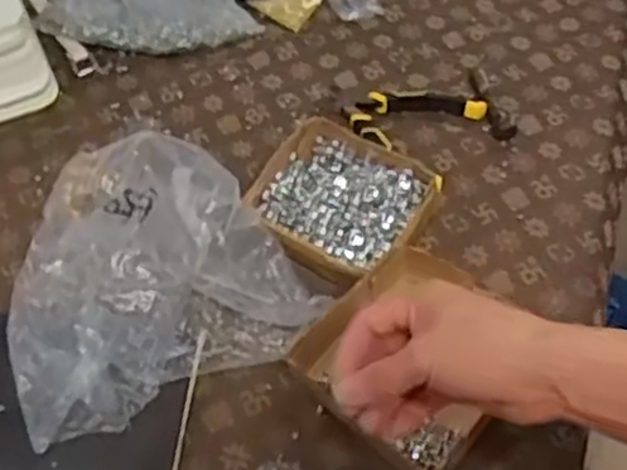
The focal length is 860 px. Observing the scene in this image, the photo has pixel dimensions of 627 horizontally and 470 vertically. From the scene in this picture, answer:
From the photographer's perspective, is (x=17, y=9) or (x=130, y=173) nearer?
(x=130, y=173)

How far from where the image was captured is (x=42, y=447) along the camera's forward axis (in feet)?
2.028

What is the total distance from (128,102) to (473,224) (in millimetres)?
348

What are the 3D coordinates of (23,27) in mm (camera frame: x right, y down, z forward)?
(-279, -200, 820)

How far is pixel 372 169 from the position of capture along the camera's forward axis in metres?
0.770

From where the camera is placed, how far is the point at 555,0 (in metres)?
0.923

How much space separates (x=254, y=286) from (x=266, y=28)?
313 millimetres

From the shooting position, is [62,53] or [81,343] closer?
[81,343]

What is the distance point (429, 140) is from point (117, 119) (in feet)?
0.975

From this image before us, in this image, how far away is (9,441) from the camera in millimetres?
636

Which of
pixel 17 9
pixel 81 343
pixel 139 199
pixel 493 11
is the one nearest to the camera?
pixel 81 343

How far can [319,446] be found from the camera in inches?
25.24

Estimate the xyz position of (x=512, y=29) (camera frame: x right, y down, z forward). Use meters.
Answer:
(0.211, -0.217, 0.901)

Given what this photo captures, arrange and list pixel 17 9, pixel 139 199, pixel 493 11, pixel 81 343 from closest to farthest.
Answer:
pixel 81 343
pixel 139 199
pixel 17 9
pixel 493 11

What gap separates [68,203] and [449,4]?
1.494 feet

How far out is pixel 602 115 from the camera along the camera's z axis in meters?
0.827

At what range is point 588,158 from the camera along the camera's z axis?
800 mm

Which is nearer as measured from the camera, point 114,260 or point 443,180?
point 114,260

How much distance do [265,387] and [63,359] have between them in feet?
0.502

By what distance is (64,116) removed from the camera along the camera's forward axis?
32.69 inches

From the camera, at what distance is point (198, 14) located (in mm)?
853

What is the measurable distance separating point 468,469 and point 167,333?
0.808 feet

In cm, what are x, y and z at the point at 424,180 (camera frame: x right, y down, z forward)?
(9.7, -4.8, 75.3)
